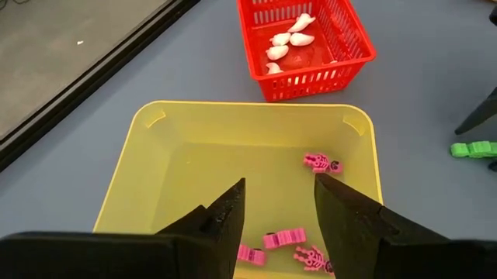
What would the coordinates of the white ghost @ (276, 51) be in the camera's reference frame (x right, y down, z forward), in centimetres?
(3.0, -10.5, 29.0)
